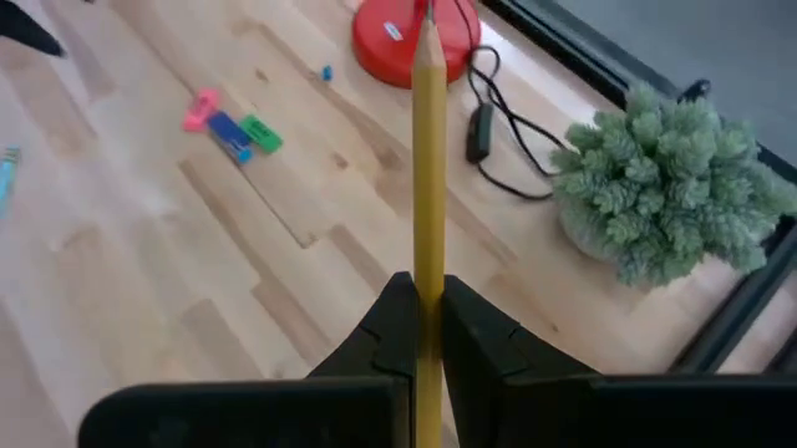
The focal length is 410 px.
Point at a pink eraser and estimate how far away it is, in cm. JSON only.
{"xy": [206, 101], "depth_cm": 42.8}
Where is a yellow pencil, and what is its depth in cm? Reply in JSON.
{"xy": [430, 60], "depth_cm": 8.4}
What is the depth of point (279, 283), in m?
0.356
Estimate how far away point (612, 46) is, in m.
0.543
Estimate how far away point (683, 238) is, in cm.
26.4
